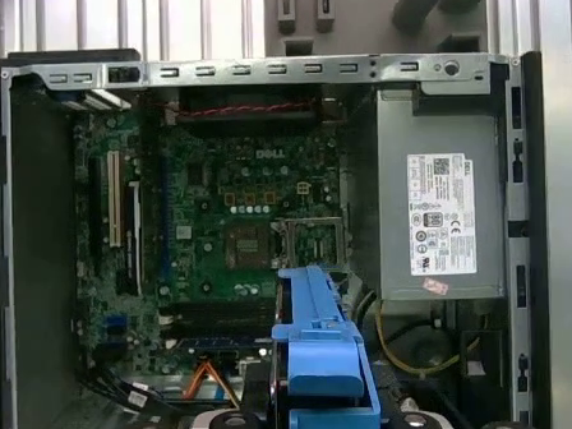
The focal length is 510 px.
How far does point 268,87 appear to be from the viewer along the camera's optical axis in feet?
1.029

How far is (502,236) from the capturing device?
32.5 cm

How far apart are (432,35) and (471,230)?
233mm

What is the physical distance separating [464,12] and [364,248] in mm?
260

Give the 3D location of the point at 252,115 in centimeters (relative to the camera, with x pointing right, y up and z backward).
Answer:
(-2.2, 6.4, -32.3)

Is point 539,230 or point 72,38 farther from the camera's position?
point 72,38

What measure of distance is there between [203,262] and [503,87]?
0.289 meters

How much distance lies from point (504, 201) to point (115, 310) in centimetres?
34.3

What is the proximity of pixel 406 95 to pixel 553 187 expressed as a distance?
248 mm

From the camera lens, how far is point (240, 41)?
0.478 meters

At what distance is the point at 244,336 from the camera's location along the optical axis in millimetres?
458

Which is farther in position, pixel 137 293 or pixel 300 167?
pixel 300 167

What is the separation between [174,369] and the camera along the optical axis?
1.535 feet

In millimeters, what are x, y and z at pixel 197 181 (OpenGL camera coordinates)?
(-81, 30, -464)

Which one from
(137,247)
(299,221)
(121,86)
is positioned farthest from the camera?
(299,221)

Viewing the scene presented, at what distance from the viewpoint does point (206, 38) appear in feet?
1.568

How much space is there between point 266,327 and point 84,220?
0.633 ft

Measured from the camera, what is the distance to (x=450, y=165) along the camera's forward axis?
0.326 m

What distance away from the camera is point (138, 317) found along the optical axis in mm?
467

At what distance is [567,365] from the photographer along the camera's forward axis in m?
0.492

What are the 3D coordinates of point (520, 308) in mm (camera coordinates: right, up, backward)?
(147, -59, -318)

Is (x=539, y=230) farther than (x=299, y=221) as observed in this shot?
No

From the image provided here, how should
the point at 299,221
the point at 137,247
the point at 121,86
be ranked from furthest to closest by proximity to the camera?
the point at 299,221
the point at 137,247
the point at 121,86
